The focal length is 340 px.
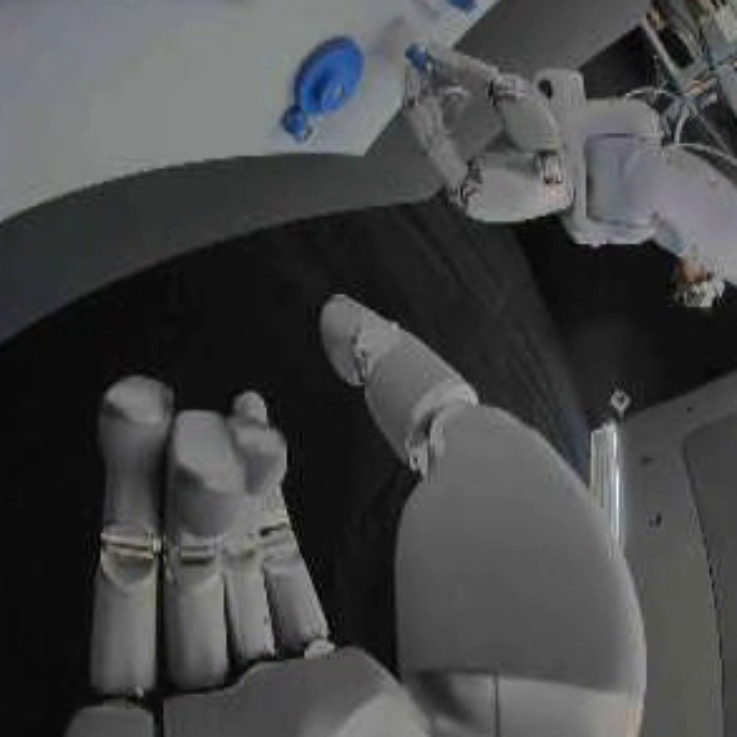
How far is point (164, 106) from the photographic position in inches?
6.70

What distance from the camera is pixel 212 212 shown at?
0.31m

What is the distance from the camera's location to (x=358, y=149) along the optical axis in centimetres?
39.7

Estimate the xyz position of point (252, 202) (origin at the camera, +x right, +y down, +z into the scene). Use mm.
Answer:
(-122, -150, 350)

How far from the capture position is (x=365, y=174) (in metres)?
0.49

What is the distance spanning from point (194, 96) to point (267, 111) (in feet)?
0.24

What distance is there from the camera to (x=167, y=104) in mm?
170

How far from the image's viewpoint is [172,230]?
279 mm

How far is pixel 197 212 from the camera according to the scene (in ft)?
0.95

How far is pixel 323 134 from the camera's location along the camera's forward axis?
32.3cm

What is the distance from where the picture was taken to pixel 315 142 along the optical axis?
326 mm

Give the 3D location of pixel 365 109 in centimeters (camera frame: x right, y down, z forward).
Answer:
(0.2, -22.1, 33.1)

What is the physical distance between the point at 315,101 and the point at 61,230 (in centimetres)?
20.3

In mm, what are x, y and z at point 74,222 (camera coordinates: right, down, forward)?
(-200, -95, 179)
